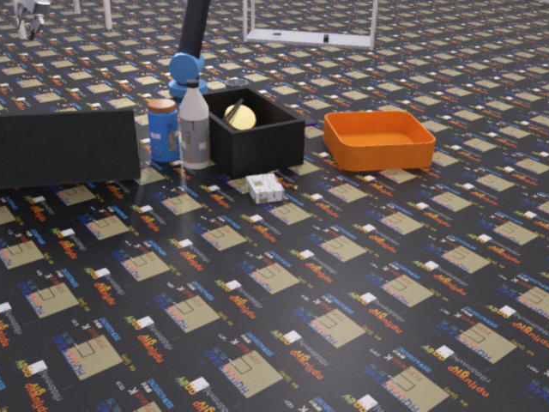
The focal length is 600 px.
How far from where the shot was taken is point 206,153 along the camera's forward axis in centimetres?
149.5

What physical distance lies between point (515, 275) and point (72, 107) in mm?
1377

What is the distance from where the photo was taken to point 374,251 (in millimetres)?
1184

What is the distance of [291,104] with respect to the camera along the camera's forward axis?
6.363 ft

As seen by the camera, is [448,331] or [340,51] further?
[340,51]

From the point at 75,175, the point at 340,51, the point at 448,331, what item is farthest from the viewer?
the point at 340,51

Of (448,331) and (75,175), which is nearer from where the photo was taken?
(448,331)

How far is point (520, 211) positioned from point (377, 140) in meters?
0.48

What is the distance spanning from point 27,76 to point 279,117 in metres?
1.05

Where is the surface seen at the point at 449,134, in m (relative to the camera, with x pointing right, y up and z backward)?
(0.515, 0.211, -1.743)

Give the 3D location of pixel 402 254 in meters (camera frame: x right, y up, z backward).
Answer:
(0.255, -0.096, -1.177)

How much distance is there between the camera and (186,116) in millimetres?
1437

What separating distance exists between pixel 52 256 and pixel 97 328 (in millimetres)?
246

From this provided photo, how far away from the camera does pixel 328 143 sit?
1631 mm

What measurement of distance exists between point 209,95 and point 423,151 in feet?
1.95

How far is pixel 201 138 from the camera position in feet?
4.81

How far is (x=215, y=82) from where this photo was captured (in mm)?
2116

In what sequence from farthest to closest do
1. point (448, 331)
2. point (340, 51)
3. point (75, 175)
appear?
point (340, 51) → point (75, 175) → point (448, 331)

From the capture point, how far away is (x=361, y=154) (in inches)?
58.57

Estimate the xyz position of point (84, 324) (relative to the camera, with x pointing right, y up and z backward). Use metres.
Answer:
(-0.307, -0.192, -0.984)

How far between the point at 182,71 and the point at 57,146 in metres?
0.70

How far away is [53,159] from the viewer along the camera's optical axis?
1345mm
